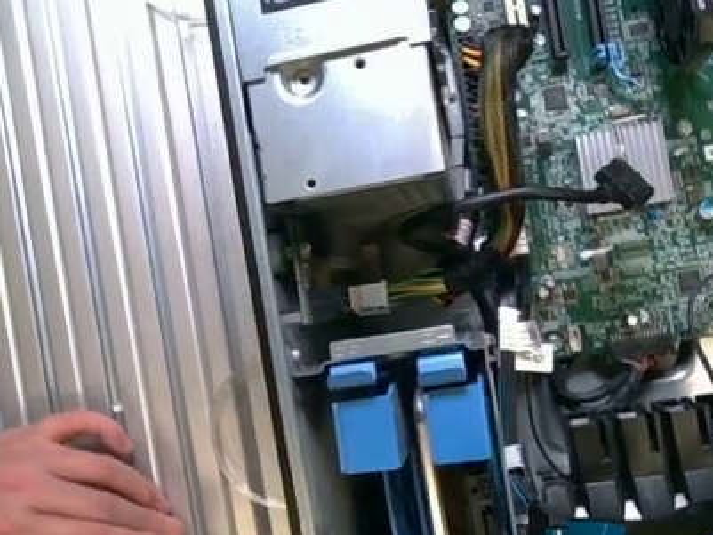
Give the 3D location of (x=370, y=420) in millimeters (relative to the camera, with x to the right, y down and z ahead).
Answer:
(5, 54, 243)

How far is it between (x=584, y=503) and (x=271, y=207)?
0.179m

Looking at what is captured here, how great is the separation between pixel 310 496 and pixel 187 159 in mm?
256

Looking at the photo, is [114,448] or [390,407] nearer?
[390,407]

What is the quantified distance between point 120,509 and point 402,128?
0.911 ft

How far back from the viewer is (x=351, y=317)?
30.1 cm

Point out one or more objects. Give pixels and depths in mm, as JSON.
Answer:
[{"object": "disk", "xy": [431, 528], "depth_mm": 246}]

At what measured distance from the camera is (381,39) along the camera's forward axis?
23.6 centimetres

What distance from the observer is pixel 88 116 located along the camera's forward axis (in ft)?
1.447

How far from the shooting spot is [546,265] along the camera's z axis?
0.366 metres

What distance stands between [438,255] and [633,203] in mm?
102

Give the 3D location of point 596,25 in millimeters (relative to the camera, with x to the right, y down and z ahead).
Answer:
(122, -122, 355)

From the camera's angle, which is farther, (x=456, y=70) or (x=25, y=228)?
(x=25, y=228)

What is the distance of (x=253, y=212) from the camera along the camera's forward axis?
0.239 metres

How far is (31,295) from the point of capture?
44.6 centimetres

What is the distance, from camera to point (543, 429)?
373 millimetres

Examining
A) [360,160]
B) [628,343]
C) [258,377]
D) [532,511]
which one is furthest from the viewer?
[258,377]

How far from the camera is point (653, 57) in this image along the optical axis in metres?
0.360
